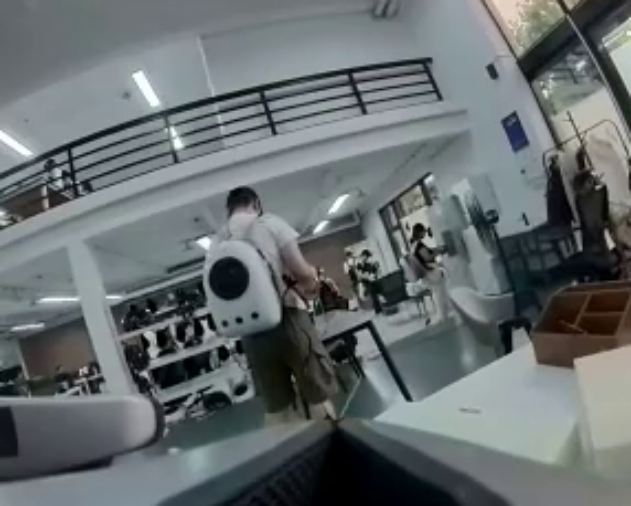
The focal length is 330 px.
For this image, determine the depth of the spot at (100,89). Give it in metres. approx. 4.486 metres
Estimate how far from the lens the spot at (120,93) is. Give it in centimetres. approx. 474.8 centimetres
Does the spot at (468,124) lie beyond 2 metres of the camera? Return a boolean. true
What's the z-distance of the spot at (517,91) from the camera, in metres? approx. 3.228 metres
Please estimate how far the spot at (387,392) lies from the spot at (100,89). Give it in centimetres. approx. 585.0 centimetres
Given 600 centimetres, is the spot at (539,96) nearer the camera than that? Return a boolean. true
